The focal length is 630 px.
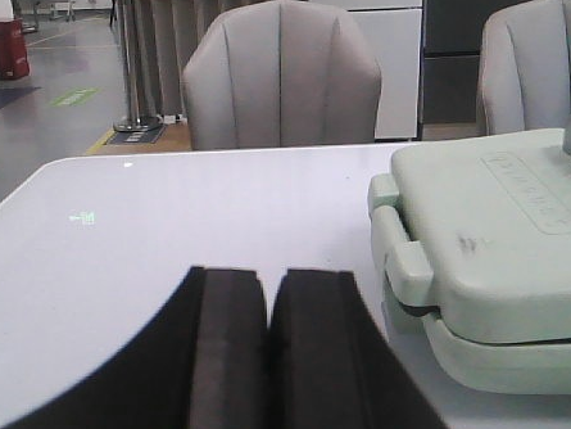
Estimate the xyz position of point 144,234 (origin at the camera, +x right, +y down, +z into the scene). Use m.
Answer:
(-0.149, 0.021, 0.663)

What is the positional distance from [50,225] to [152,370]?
66.1 centimetres

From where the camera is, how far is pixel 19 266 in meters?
0.606

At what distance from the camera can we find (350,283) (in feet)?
0.362

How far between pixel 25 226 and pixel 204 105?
86.7 centimetres

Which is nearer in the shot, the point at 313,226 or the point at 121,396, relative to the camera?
the point at 121,396

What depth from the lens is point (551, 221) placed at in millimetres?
406

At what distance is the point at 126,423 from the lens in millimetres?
69

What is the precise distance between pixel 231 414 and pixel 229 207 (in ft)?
2.118

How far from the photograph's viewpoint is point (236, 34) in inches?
60.60

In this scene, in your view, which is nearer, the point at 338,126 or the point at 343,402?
the point at 343,402

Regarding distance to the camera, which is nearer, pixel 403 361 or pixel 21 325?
pixel 403 361

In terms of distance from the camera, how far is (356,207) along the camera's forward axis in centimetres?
70.6

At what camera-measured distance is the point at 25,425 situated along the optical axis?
0.221 ft

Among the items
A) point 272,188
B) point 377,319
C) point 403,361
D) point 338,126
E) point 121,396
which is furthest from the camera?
point 338,126

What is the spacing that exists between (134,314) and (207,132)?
1.057 m

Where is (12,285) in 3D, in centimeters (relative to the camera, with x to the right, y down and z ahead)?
(-24.6, 6.4, 57.1)

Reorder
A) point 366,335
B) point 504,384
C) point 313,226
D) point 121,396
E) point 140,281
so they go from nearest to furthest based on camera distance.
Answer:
point 121,396 < point 366,335 < point 504,384 < point 140,281 < point 313,226

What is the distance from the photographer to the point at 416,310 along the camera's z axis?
15.40 inches

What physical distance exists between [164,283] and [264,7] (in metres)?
1.172

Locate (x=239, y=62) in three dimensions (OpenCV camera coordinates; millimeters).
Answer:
(-116, -381, 1553)

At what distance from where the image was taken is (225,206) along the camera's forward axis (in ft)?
2.381

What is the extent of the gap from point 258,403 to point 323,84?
1.535 m
